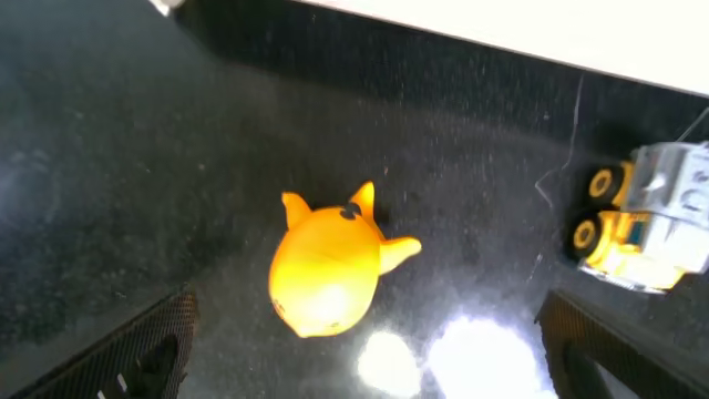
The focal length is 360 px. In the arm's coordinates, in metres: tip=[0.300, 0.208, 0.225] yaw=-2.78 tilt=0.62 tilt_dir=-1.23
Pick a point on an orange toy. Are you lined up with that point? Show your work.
Orange toy: pixel (330, 272)
Going straight down, the gripper lands at: (356, 297)
Gap right in the picture: about -0.013 m
Gap up in the picture: about 0.013 m
Picture right, in the arm's axes = (cos(yaw), sin(yaw)) = (cos(-2.78), sin(-2.78)) = (-0.935, -0.354)
Picture up, in the arm's axes = (-sin(yaw), cos(yaw)) = (0.354, -0.935)
Move = gap right * picture right + gap up * picture up = -0.013 * (-0.935, -0.354) + 0.013 * (0.354, -0.935) = (0.017, -0.008) m
Target = tip + move = (0.300, 0.208) + (0.017, -0.008) = (0.317, 0.200) m
Distance to move = sqrt(0.017^2 + (-0.008)^2) = 0.019 m
Lined up (within 0.02 m)? 0.019 < 0.02, so yes
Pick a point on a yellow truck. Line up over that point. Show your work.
Yellow truck: pixel (649, 216)
Going straight down, the gripper lands at: (356, 297)
Gap right in the picture: about 0.188 m
Gap up in the picture: about 0.050 m
Picture right, in the arm's axes = (cos(yaw), sin(yaw)) = (cos(-2.78), sin(-2.78)) = (-0.935, -0.354)
Picture up, in the arm's axes = (-sin(yaw), cos(yaw)) = (0.354, -0.935)
Move = gap right * picture right + gap up * picture up = 0.188 * (-0.935, -0.354) + 0.050 * (0.354, -0.935) = (-0.158, -0.113) m
Target = tip + move = (0.300, 0.208) + (-0.158, -0.113) = (0.142, 0.095) m
Distance to move = sqrt((-0.158)^2 + (-0.113)^2) = 0.194 m
Already lined up (within 0.02 m)? 0.194 >= 0.02, so no
